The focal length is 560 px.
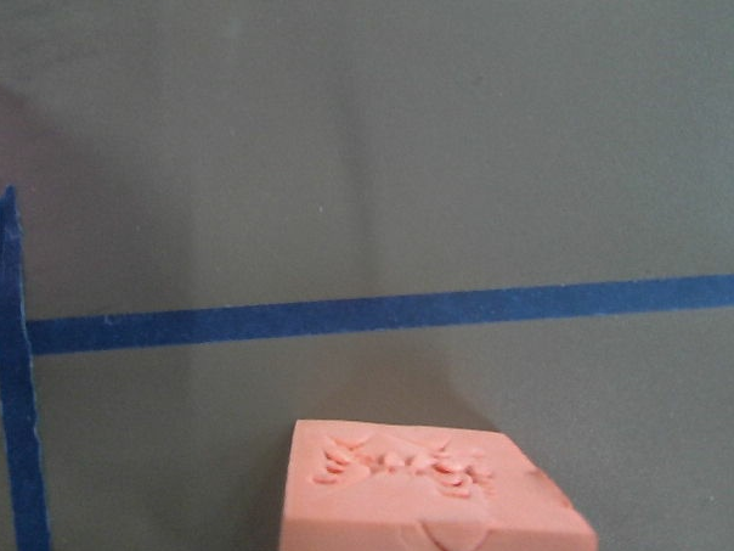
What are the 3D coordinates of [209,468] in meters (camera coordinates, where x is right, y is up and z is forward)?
(-0.045, -0.055, 0.161)

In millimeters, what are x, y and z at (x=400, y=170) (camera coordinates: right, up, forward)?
(10, 30, 161)

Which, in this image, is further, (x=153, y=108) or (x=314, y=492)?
(x=153, y=108)

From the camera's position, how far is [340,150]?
0.522ft

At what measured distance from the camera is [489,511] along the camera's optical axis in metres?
0.115

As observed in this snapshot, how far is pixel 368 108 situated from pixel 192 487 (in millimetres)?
119

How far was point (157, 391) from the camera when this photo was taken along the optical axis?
0.158 meters

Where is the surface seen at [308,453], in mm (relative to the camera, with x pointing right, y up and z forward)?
(-14, -43, 138)

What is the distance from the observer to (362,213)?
16.1 cm

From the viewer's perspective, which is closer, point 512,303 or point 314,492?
point 314,492

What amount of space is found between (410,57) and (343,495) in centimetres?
11.6

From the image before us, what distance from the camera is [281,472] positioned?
16.3 cm

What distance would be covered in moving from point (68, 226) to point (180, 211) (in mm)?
30

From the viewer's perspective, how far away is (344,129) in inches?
6.25

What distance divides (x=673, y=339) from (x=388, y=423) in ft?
0.297

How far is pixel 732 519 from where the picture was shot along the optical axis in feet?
0.583

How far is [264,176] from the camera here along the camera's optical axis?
158mm

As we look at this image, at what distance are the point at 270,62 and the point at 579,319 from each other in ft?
0.380

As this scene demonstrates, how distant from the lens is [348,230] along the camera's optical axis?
0.527ft

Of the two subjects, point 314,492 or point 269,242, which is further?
point 269,242

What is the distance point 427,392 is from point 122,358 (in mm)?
87
